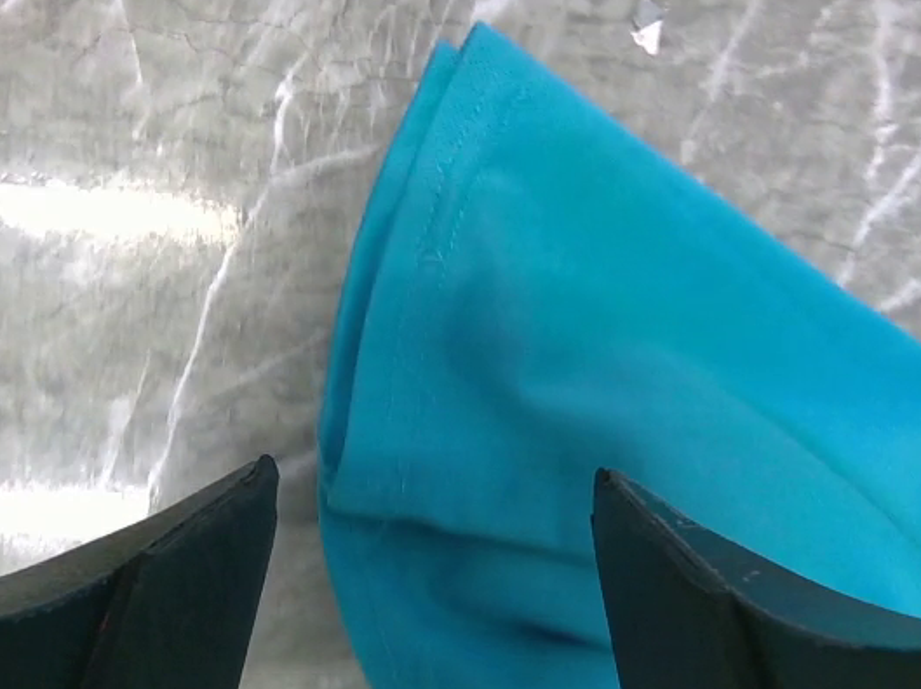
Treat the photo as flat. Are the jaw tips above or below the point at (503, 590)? above
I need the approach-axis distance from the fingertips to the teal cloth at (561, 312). 6.1 cm
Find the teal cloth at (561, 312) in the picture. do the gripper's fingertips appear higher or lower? lower
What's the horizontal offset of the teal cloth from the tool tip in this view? right: 3.4 cm
